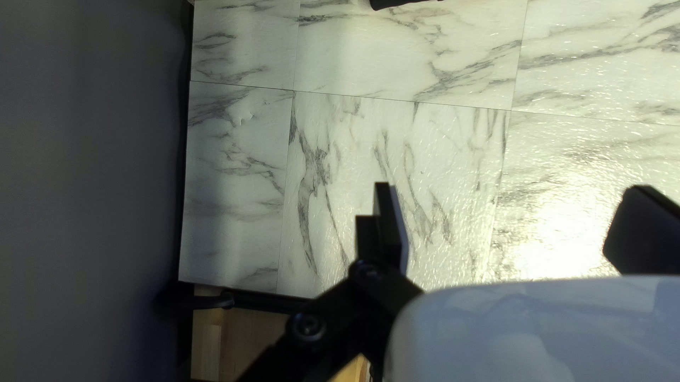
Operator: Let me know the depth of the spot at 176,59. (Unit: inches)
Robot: 21.6 inches
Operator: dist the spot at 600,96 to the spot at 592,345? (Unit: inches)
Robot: 22.5 inches
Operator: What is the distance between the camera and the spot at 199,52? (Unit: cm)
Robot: 56.1 centimeters
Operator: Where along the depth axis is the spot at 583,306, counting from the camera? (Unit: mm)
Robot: 71 millimeters
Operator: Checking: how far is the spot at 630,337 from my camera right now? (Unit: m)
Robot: 0.065 meters
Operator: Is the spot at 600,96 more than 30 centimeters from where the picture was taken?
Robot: Yes
